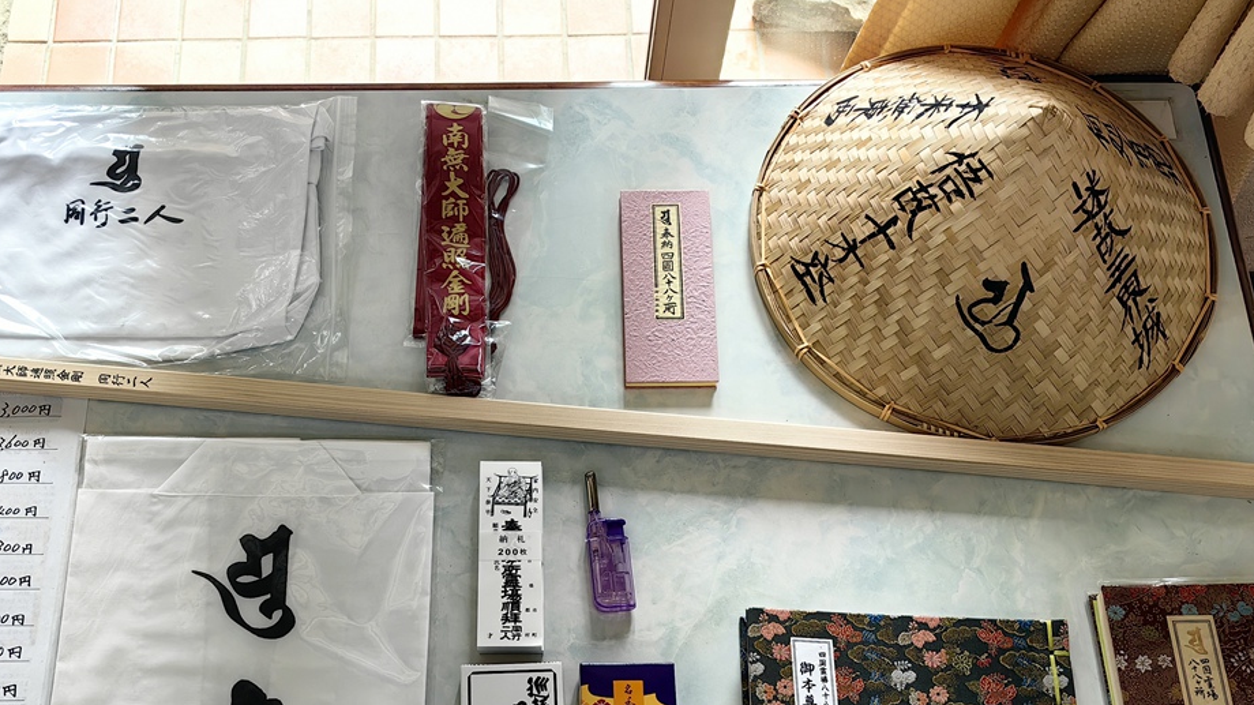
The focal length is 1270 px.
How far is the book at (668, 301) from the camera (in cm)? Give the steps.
Edges: (665, 190), (671, 387)
Actual size ≈ 16.7 cm
Size in pixels = √((671 - 665)² + (387 - 190)²) = 197 px
Depth = focal length × actual size / size in pixels = 1270 × 16.7 / 197 = 107.7 cm
